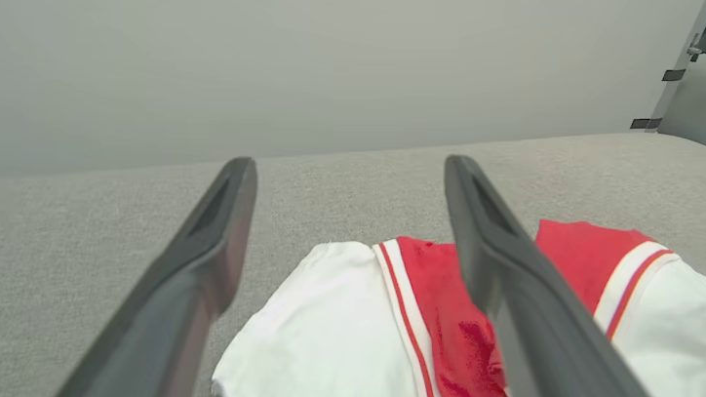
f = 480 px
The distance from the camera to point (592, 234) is 294 mm.
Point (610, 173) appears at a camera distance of 519 mm.
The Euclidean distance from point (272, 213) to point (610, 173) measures 367 mm.
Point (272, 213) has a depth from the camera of 384 mm.
